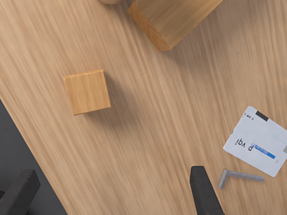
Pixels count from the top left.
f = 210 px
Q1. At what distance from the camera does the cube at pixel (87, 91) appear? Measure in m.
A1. About 0.147 metres.

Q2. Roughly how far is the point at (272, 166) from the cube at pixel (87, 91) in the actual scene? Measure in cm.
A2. About 22.6 centimetres.

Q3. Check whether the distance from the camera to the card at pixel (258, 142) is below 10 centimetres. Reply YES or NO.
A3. NO.

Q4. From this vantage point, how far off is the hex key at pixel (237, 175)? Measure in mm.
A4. About 225 millimetres.

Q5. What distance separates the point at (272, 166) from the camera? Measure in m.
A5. About 0.242 metres.

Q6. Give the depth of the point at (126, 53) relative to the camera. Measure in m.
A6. About 0.175 metres.

